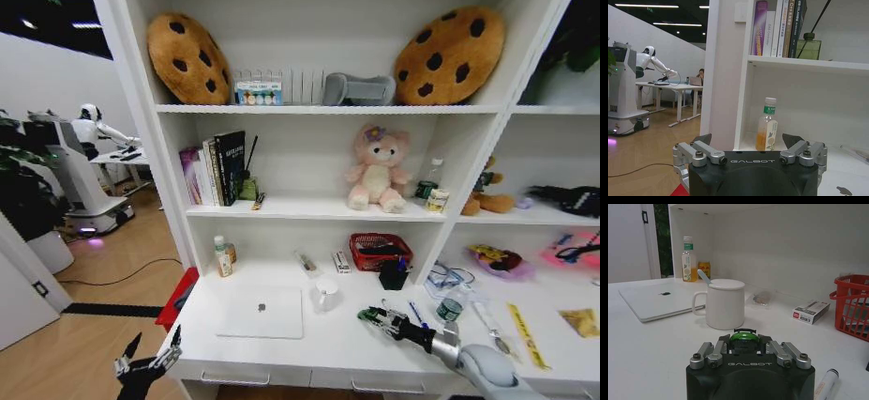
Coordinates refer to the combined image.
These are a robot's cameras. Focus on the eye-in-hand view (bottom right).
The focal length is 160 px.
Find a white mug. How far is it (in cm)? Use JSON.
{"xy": [725, 304], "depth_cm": 33.2}
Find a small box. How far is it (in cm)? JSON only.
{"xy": [810, 312], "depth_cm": 41.1}
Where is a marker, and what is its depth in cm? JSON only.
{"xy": [824, 383], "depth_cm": 20.6}
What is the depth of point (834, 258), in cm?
48.7
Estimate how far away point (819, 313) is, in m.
0.421
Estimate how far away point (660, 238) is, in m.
2.246
